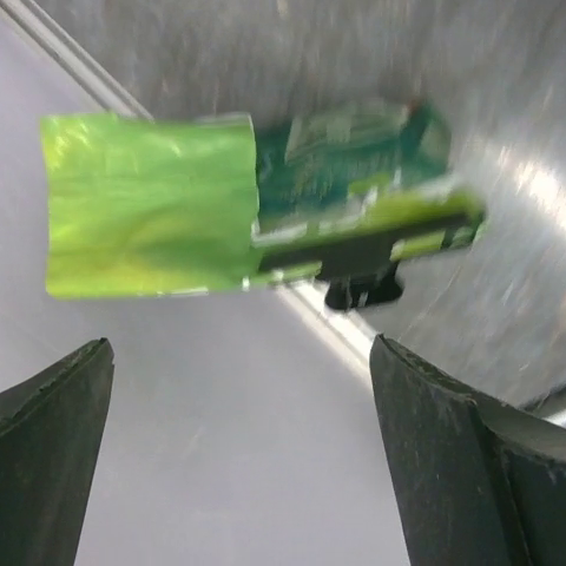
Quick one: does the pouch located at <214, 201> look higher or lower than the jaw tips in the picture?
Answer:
higher
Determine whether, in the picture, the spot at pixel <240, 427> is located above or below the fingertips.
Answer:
below
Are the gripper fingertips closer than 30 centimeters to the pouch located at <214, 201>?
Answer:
yes
